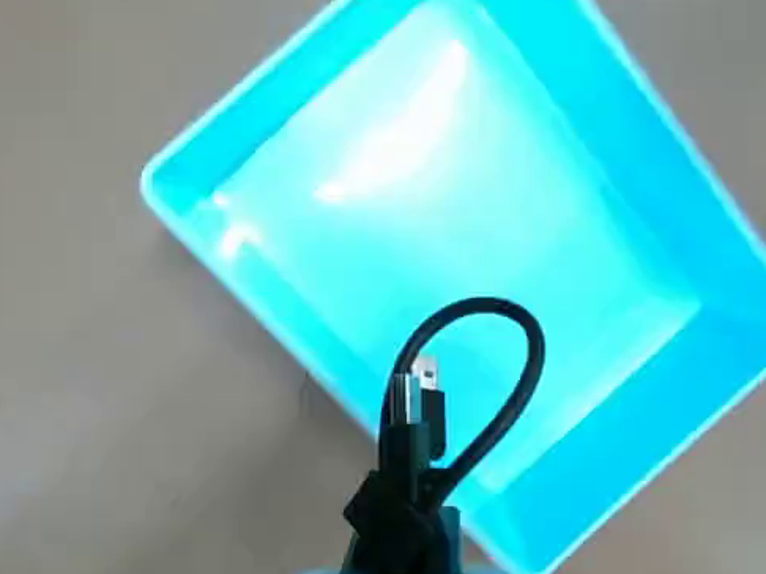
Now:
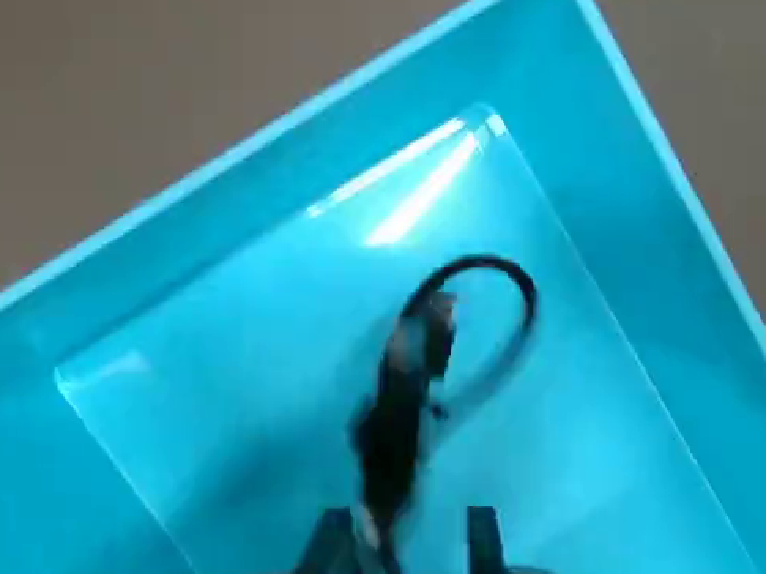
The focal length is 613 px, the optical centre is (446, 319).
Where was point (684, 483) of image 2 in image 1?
[617, 220]
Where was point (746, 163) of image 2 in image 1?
[623, 4]
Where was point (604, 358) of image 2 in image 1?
[553, 144]
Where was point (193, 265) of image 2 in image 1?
[294, 109]
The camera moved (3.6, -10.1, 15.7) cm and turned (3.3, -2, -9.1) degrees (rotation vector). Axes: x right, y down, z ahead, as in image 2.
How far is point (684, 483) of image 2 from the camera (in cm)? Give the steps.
In image 1: (617, 220)
Lens distortion: small
Corrected for the turn = (617, 220) rotated by (-3.3, 2, 9.1) degrees = (650, 285)
Shift in y = 285 - 483 = -198 px
Pixels from centre = 285 - 319 = -34 px
Depth = (focal length × move down - pixels from centre × move ahead) / shift = (613 × (-10.1) - (-34) × 15.7) / (-198) = (-6191.3 - (-533.8)) / (-198) = -5657.5 / (-198) = 28.6 cm
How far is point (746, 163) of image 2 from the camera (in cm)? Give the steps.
In image 1: (623, 4)
Lens distortion: small
Corrected for the turn = (623, 4) rotated by (-3.3, 2, 9.1) degrees = (686, 77)
Shift in y = 77 - 163 = -86 px
Pixels from centre = 77 - 319 = -242 px
Depth = (focal length × move down - pixels from centre × move ahead) / shift = (613 × (-10.1) - (-242) × 15.7) / (-86) = (-6191.3 - (-3799.4)) / (-86) = -2391.9 / (-86) = 27.8 cm
